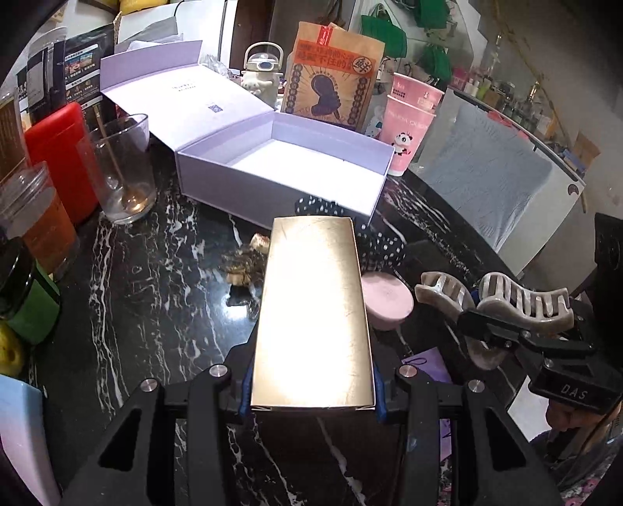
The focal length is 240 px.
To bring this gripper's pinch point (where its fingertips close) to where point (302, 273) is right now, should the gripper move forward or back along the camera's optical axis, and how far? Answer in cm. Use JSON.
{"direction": "back", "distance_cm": 2.5}

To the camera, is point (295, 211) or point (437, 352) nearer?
point (437, 352)

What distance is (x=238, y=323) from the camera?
0.564 ft

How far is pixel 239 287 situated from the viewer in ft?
0.630

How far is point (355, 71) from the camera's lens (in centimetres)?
30.5

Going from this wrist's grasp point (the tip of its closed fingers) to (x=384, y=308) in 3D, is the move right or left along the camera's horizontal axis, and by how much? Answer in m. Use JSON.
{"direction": "right", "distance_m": 0.057}

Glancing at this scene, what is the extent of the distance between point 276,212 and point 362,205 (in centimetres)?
12.4

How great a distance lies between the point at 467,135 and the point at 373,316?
90.1 cm

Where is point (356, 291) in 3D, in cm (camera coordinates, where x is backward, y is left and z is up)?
(-10.1, -2.0, -1.2)

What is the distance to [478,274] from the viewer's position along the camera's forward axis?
25.8 centimetres

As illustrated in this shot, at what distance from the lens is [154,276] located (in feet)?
0.595

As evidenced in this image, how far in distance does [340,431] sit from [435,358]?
92 mm

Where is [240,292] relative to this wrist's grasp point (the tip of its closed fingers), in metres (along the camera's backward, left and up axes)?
(-0.059, 0.058, 0.011)

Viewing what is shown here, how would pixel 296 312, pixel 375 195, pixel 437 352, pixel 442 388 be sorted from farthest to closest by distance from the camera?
pixel 375 195, pixel 437 352, pixel 296 312, pixel 442 388

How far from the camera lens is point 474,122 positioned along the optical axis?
0.628 m

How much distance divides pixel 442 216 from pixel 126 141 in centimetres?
42.1

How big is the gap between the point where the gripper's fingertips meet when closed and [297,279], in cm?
3.9

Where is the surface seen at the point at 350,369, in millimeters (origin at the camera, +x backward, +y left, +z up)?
(-80, -14, -38)

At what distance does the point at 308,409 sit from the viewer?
0.231ft

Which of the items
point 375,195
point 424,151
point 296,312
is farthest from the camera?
point 424,151

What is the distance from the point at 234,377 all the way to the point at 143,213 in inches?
9.45

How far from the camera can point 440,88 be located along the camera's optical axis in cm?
175.8

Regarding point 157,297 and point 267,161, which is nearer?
point 157,297

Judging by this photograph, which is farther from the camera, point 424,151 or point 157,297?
point 424,151

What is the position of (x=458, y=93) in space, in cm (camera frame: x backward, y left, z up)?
(-111.8, -104.4, 119.4)

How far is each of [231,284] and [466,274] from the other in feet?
0.877

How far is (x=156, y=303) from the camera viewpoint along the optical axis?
166 mm
